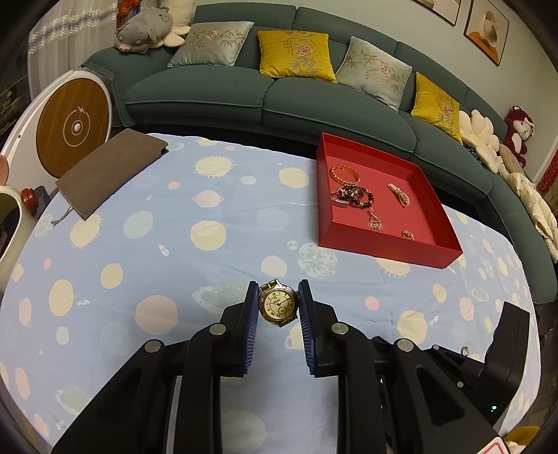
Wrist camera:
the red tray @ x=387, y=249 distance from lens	26.3 centimeters
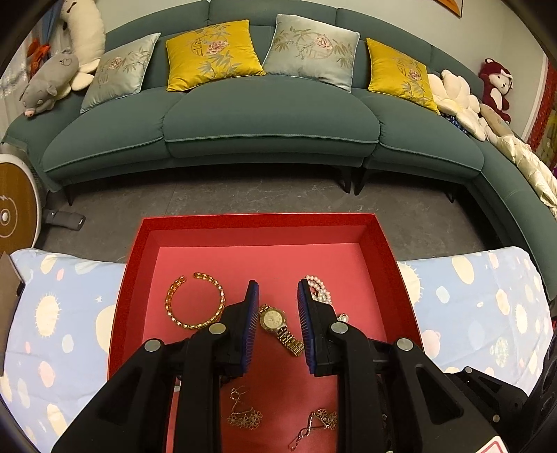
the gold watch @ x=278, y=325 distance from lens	17.1 centimeters
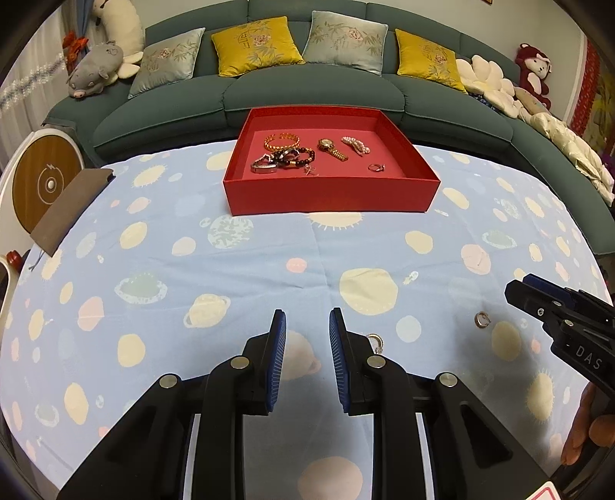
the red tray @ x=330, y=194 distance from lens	24.4 centimeters
